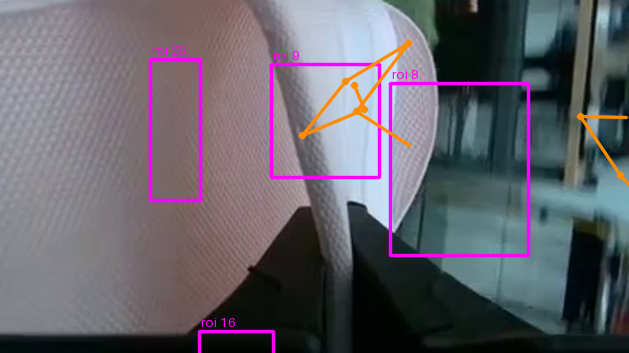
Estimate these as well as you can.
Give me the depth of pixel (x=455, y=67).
Approx. 244cm.
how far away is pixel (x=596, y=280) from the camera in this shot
Approx. 250cm.
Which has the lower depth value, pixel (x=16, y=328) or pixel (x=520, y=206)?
Pixel (x=16, y=328).
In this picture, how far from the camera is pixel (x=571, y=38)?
Approx. 245cm.
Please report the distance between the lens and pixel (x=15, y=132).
Approx. 10cm.
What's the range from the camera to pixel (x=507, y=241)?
Approx. 275cm.
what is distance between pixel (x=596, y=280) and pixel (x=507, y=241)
Approx. 42cm.
